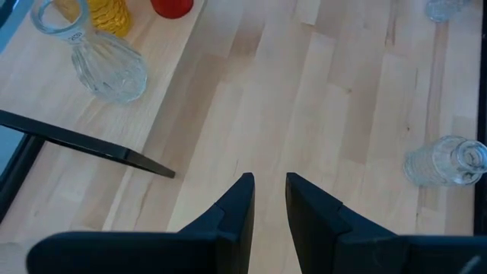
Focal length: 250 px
With fingertips that can travel 10 centimeters in a straight line, would the gripper fail to reach the ribbed yellow vase at (109, 11)?
A. No B. Yes
B.
right or left: gripper position relative to the red vase at (166, 11) in the photo?
A. right B. left
A.
